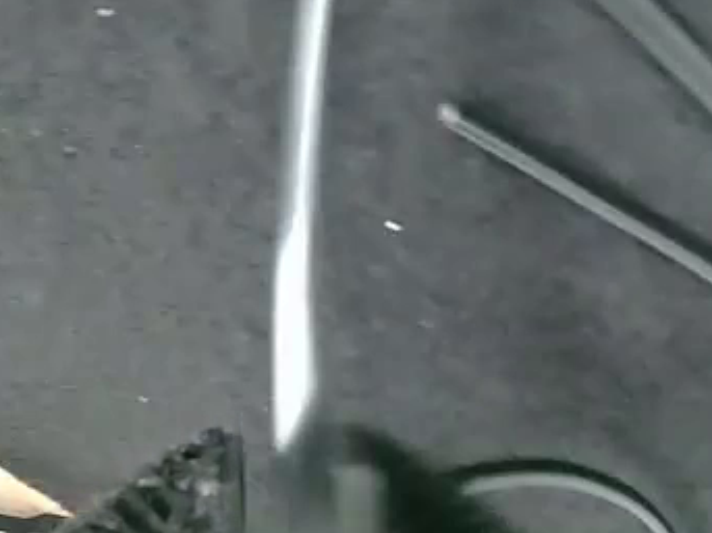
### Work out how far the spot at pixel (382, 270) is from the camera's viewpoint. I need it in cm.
17.2cm

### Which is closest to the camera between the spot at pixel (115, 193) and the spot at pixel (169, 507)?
the spot at pixel (169, 507)

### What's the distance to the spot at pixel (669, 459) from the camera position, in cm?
17.8cm

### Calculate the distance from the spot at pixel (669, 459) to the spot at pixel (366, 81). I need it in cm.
9.1cm

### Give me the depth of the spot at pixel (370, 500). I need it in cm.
11.4cm

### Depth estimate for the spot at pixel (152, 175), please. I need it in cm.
17.5cm

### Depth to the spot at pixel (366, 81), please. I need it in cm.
15.4cm

